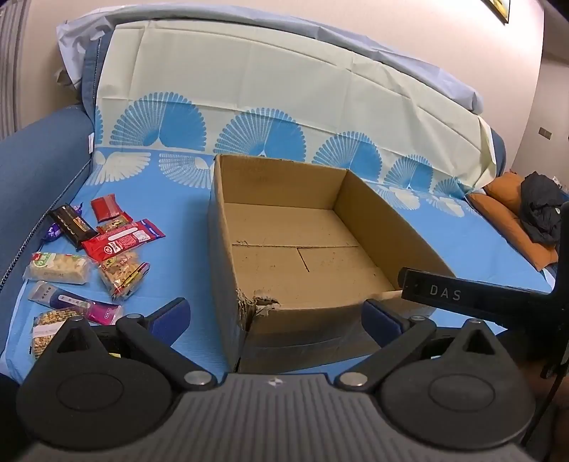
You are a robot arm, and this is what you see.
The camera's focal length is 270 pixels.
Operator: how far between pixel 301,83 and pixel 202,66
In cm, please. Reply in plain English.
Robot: The segment joining pixel 301,83 and pixel 202,66 has a length of 28.8 cm.
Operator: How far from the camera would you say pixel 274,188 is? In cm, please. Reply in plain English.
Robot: Pixel 274,188 is at a depth of 51.8 cm.
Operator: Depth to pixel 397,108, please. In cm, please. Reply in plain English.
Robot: Measured from the camera, pixel 397,108 is 78.2 cm away.
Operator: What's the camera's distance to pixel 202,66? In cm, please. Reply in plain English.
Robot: The camera is separated from pixel 202,66 by 58.0 cm.
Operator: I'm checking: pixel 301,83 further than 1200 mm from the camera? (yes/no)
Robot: No
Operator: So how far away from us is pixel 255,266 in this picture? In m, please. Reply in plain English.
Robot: In this image, the depth of pixel 255,266 is roughly 0.391 m.
